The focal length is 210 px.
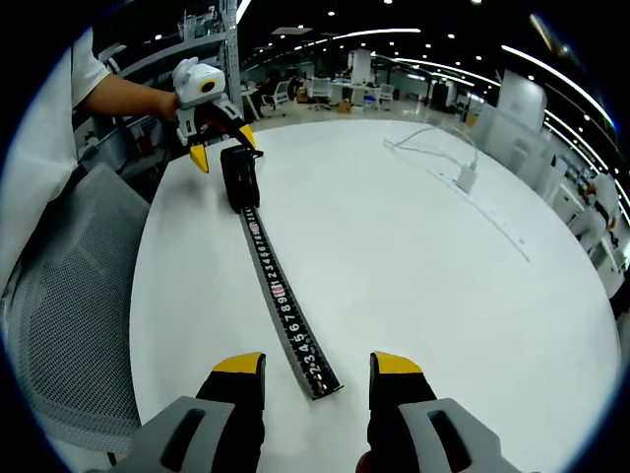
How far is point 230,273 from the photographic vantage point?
0.700ft

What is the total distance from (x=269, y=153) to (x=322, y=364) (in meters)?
0.423

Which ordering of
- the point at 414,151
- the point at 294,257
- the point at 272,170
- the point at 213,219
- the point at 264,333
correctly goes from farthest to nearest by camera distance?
the point at 414,151
the point at 272,170
the point at 213,219
the point at 294,257
the point at 264,333

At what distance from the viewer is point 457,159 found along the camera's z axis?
0.455 m

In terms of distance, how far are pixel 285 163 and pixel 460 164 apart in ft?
1.496

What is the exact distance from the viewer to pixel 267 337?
17.0cm

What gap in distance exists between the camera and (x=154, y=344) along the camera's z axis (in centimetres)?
15.1

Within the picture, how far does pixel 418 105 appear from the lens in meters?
3.909

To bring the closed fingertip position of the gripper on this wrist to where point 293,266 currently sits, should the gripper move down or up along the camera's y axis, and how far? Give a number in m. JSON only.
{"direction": "up", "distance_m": 0.044}

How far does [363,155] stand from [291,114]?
367.0cm

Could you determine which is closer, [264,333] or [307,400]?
[307,400]

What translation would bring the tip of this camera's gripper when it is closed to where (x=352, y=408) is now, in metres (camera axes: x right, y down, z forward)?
(0.024, 0.064, 0.004)

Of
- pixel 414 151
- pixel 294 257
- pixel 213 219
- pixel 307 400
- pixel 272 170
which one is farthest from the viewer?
pixel 414 151

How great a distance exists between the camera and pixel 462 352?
0.500 ft

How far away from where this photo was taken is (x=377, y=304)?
193 mm

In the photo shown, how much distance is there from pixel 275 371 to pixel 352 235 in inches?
6.89

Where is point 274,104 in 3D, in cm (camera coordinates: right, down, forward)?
(-91.1, -305.3, 355.9)

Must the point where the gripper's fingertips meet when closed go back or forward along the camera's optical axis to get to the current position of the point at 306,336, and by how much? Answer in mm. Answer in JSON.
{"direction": "forward", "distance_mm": 36}

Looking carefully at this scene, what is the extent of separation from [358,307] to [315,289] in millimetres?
46

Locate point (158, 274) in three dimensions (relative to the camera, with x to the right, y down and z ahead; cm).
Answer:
(-20.1, 3.1, 20.8)

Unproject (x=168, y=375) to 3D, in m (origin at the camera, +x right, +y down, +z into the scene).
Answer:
(-0.141, 0.119, 0.133)

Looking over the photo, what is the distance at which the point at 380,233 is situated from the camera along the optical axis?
0.255 metres

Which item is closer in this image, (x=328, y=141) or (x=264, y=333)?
(x=264, y=333)

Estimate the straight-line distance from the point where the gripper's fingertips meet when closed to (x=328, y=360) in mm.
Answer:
45

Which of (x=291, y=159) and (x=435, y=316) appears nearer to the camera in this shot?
(x=435, y=316)

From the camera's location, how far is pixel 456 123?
327.1 cm

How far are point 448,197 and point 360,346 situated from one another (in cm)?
30.9
